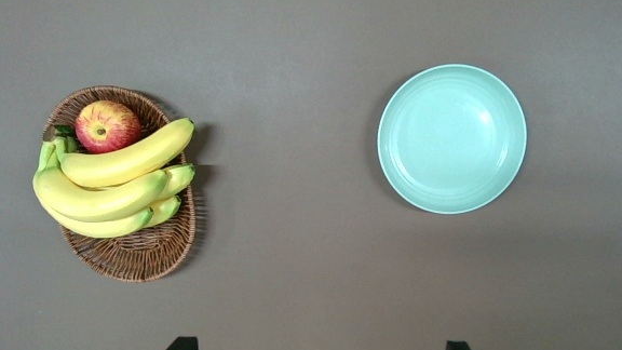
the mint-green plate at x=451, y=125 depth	57 cm.
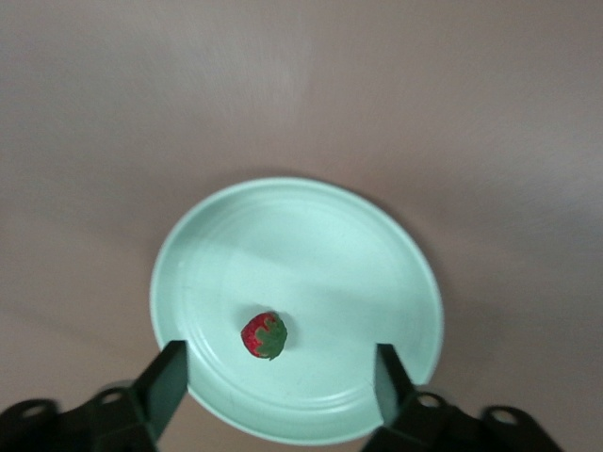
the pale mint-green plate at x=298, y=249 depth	25 cm.
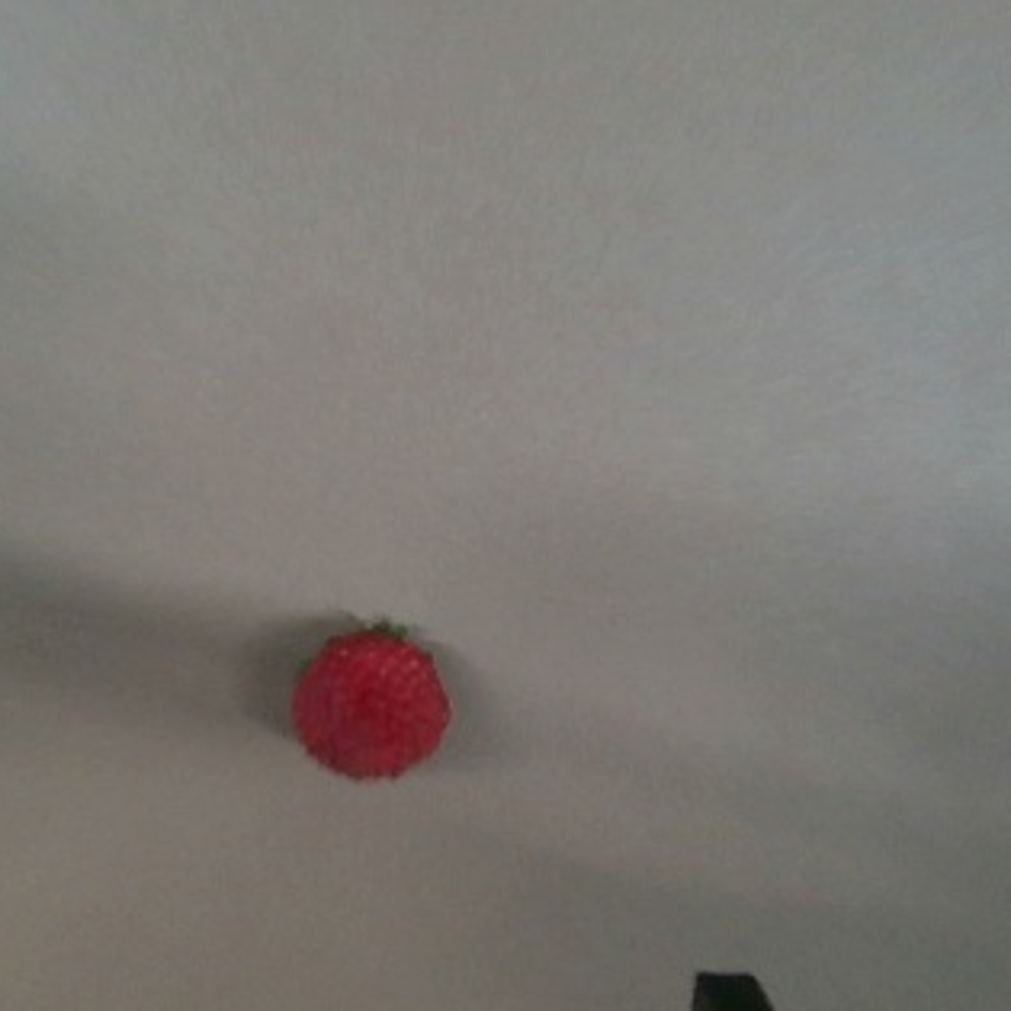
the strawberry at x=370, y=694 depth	25 cm.
